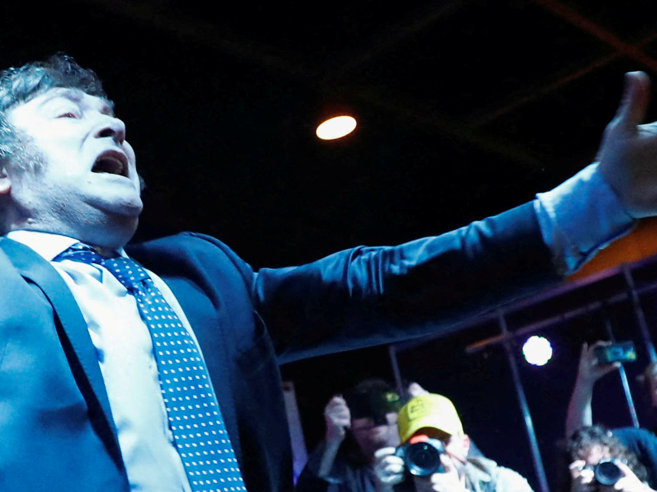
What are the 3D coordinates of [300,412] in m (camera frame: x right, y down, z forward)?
(-0.19, 1.14, 7.71)

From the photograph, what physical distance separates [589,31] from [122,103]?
2553 millimetres

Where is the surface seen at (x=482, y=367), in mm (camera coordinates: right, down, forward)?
(1001, 778, 7106)

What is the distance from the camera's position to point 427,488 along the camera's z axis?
13.0 ft

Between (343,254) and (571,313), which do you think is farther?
(571,313)

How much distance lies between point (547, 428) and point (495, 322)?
750 millimetres

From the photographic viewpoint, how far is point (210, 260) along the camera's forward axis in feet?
5.31

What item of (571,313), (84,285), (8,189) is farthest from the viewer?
(571,313)

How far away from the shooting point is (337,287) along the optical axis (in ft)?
5.57

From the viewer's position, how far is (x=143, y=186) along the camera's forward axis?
589 cm

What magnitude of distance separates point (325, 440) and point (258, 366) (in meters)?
3.98

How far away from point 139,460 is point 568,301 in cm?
581

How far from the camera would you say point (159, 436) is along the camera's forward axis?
1289mm

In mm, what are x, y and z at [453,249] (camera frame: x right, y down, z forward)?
(188, 4, 1637)

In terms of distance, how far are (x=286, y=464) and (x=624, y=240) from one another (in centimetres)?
699

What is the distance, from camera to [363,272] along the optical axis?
1.70 m

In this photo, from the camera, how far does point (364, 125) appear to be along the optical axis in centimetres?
633

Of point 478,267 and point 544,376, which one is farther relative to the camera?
point 544,376

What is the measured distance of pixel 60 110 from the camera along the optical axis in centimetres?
173

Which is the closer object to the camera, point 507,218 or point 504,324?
point 507,218

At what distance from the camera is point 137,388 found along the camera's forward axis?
131 cm

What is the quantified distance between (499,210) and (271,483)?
715 centimetres

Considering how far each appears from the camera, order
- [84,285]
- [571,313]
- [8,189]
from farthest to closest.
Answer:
1. [571,313]
2. [8,189]
3. [84,285]
